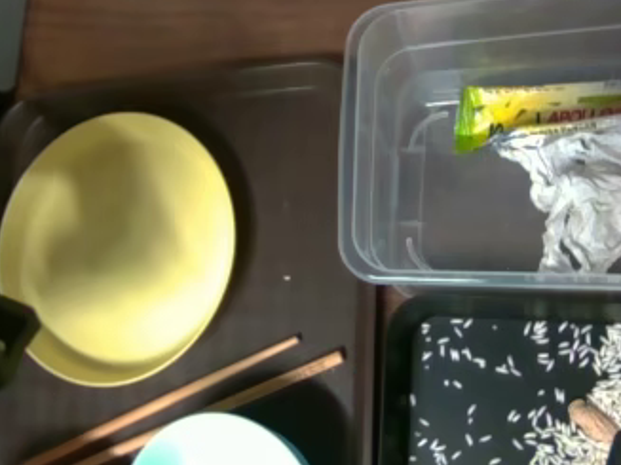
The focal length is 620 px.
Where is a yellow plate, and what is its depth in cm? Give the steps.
Position in the image: (116, 240)
Opposite edges: (64, 133), (172, 362)
Span in the image = sqrt((172 - 64)^2 + (362 - 133)^2) = 253 px
Physical span: about 18.1 cm
Depth = focal length * physical span / span in the image = 620 * 18.1 / 253 = 44.4 cm
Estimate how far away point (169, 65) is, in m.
0.45
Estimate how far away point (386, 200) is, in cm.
32.8
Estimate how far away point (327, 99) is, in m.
0.40
